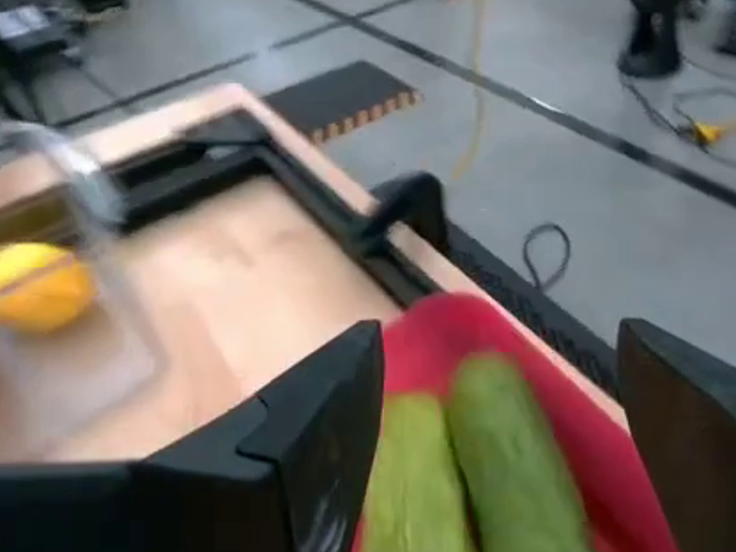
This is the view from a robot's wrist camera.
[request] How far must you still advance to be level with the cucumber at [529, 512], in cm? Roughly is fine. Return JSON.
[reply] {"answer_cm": 6}
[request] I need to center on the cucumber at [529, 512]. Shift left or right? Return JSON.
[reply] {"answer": "right"}
